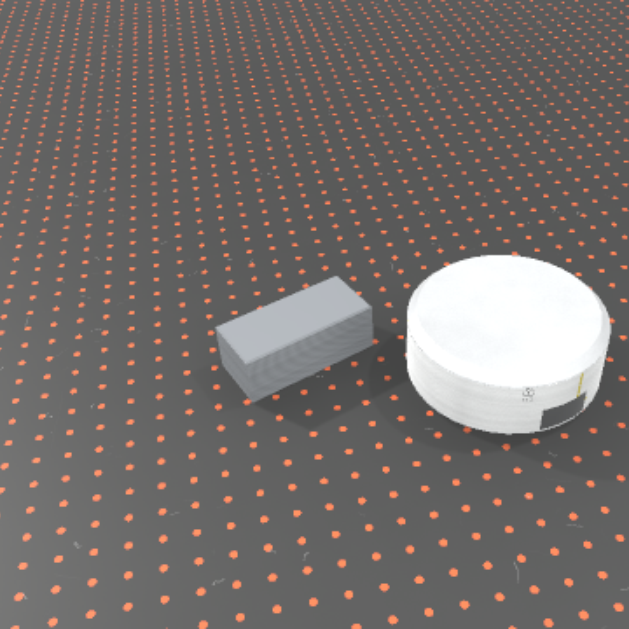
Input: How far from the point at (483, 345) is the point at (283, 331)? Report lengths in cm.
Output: 9
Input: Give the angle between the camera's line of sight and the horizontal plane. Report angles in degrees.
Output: 40
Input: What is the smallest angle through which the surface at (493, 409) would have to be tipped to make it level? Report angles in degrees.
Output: 90
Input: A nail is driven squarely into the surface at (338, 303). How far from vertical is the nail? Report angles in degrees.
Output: 0
